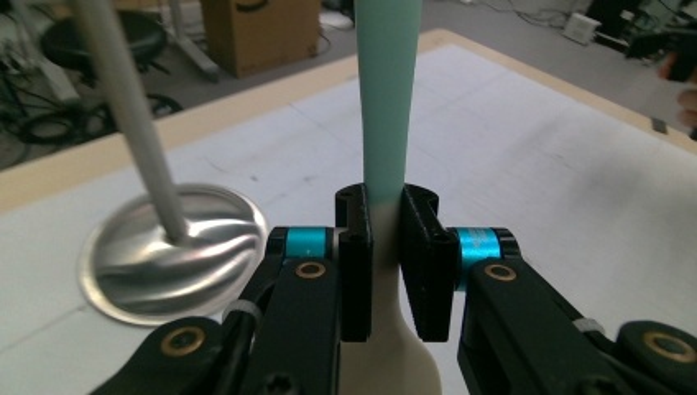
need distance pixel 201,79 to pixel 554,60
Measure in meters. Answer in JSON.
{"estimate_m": 2.24}
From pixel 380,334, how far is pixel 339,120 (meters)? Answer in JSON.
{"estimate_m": 0.40}
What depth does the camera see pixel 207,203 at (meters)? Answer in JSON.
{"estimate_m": 0.34}
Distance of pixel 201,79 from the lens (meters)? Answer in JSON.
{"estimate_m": 1.71}
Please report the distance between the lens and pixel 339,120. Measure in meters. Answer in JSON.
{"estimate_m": 0.47}
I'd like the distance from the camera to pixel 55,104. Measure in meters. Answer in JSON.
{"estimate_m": 1.43}
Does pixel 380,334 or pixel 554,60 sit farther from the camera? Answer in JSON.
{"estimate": "pixel 554,60"}
